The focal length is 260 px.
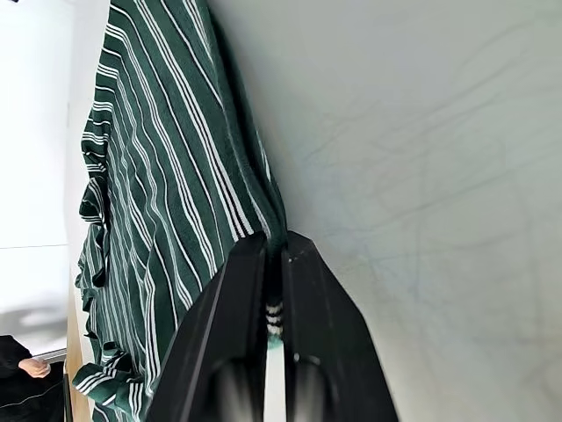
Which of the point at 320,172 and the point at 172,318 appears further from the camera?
the point at 172,318

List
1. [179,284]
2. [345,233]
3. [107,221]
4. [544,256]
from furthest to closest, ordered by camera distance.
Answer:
[107,221], [179,284], [345,233], [544,256]

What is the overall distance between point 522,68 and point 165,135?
0.179m

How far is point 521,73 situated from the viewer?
6.7 cm

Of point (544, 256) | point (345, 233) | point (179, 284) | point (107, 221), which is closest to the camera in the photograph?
point (544, 256)

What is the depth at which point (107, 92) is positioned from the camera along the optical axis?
29.6 centimetres

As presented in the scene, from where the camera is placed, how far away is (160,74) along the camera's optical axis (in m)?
0.180

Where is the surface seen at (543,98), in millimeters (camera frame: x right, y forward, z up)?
(64, 64, 31)

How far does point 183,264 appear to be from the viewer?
6.44 inches

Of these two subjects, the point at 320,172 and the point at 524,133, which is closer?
the point at 524,133

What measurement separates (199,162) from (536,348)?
146mm

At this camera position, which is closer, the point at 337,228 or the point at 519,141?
the point at 519,141

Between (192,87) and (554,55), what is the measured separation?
0.474 ft

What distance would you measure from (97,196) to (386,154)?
0.425 meters

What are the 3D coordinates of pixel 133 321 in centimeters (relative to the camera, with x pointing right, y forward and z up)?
(-14.5, 25.9, -9.3)

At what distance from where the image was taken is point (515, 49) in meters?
0.067

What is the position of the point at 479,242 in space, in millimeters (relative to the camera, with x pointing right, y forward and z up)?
(53, 71, -4)

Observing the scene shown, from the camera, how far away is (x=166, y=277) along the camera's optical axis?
7.27 inches

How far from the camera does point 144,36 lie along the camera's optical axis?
0.197m

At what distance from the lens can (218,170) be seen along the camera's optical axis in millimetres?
124

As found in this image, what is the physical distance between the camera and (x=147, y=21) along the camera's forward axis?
0.640ft
